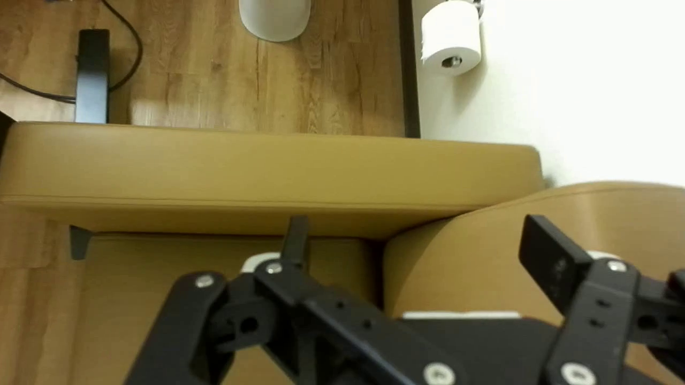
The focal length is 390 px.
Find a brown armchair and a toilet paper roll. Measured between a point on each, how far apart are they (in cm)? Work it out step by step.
Brown armchair: at (267, 171), depth ≈ 48.7 cm
Toilet paper roll: at (447, 32), depth ≈ 78.8 cm
Gap across the image ≈ 42.2 cm
Depth gap = 78.8 - 48.7 = 30.1 cm
Total distance = √(gap across the image² + depth gap²) = √(42.2² + 30.1²) = 51.8 cm
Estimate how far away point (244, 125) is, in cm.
120.6
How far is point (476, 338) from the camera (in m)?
0.090
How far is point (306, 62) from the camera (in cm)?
129.7
